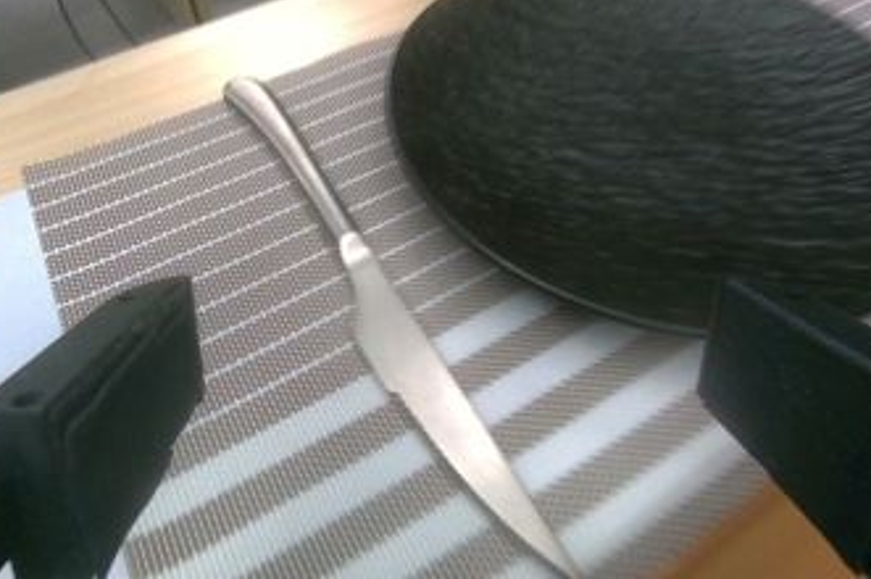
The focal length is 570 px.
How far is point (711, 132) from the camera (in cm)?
22.4
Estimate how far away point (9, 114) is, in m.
0.254
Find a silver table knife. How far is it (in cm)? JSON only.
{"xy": [403, 343], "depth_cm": 18.7}
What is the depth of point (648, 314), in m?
0.166
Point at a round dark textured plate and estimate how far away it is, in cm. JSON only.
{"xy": [682, 132], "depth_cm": 22.4}
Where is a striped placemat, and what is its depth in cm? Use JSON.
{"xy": [261, 461], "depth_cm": 16.6}
